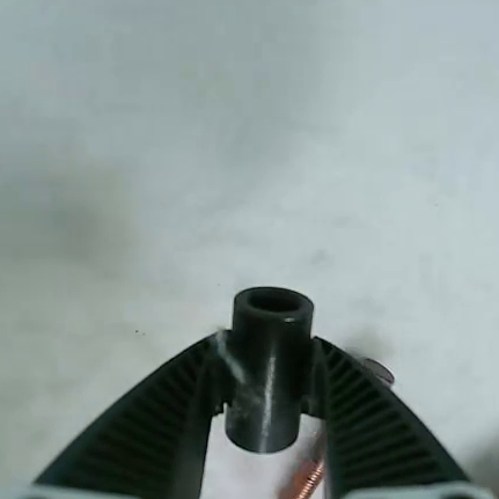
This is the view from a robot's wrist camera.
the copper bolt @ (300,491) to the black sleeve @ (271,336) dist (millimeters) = 104
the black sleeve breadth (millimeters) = 19
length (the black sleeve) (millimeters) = 40
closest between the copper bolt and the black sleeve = black sleeve
